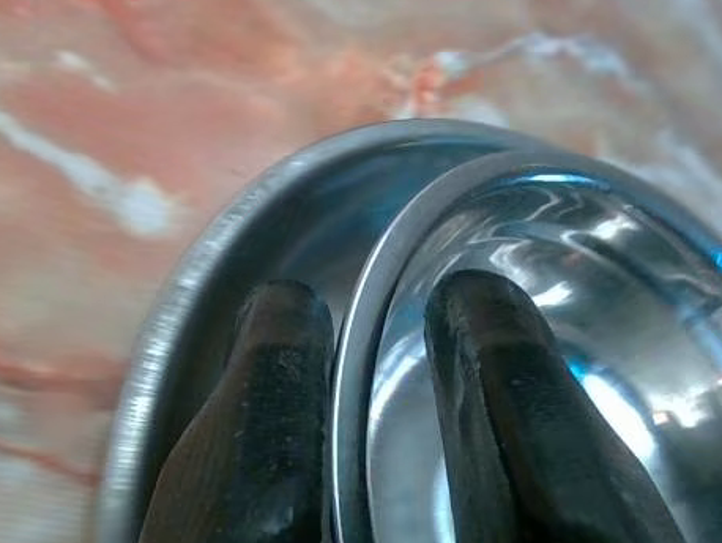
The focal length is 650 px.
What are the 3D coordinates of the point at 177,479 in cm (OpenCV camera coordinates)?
(-1.8, 2.0, 6.2)

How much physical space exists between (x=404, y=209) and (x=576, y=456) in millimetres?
59

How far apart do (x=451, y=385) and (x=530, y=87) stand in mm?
203

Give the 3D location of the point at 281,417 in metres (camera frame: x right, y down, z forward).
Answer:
(-0.008, 0.015, 0.065)

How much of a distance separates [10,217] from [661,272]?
0.517 feet

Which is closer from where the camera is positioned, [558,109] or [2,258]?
[2,258]

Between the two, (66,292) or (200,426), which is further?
(66,292)

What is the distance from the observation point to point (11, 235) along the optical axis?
0.457ft

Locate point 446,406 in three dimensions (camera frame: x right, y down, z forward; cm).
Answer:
(1.2, 1.8, 8.8)

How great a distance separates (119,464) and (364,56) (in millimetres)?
158

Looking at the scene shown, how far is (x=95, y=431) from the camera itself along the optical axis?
12.8cm

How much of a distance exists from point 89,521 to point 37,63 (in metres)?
0.115

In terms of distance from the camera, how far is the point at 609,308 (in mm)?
170

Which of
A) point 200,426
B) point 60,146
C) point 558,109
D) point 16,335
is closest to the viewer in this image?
point 200,426

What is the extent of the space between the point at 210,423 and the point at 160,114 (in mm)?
127

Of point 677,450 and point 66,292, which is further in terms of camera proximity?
point 677,450

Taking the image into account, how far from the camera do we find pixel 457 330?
8.7 centimetres

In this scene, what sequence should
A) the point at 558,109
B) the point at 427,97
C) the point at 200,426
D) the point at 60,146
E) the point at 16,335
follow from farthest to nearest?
the point at 558,109 → the point at 427,97 → the point at 60,146 → the point at 16,335 → the point at 200,426

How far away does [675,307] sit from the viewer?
0.550ft

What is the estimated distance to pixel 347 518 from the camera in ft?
0.255

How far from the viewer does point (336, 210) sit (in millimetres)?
162

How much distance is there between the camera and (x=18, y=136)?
0.151m

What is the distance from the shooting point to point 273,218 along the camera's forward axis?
6.23 inches
